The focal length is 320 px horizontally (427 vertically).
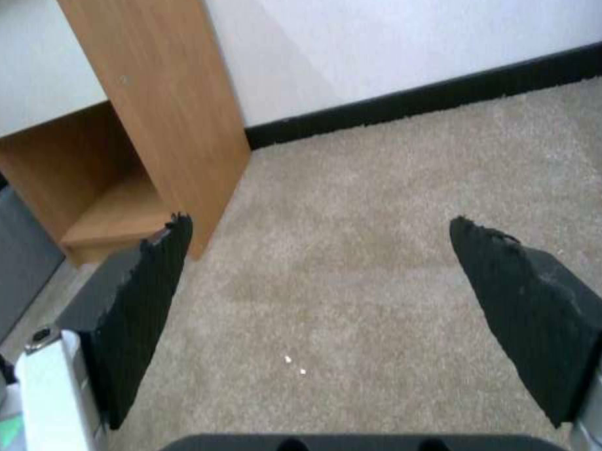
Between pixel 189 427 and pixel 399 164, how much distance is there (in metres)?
0.494

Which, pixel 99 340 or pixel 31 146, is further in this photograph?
pixel 31 146

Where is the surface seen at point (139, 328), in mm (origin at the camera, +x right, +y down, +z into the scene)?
(-45, 22, 88)

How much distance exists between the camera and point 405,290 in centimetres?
45.0

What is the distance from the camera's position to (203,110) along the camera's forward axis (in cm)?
68.8

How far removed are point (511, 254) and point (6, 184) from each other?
38.99 inches

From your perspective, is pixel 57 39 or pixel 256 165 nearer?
pixel 57 39

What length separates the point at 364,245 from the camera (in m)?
0.527

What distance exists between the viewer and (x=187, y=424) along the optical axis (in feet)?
1.415

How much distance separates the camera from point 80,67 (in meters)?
0.466

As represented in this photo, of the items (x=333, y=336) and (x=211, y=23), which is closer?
(x=333, y=336)

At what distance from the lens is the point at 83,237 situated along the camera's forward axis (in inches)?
28.58

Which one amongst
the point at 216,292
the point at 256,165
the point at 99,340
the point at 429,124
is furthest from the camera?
the point at 256,165

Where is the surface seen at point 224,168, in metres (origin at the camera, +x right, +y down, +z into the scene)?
(-0.179, -0.100, 0.743)

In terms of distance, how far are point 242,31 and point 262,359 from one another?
541 mm

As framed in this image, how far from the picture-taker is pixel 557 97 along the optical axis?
23.30 inches

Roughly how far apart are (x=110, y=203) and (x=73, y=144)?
14.0 cm

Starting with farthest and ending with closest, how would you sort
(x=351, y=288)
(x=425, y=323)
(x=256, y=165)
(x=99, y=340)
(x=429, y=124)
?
(x=256, y=165) → (x=429, y=124) → (x=351, y=288) → (x=425, y=323) → (x=99, y=340)

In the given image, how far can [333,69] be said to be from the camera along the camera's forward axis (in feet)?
2.336

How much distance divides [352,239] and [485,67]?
389 millimetres

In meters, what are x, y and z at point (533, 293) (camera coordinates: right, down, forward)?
(0.062, 0.014, 0.085)

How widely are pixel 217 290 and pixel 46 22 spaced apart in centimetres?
38.5

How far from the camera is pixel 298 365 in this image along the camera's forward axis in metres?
0.434
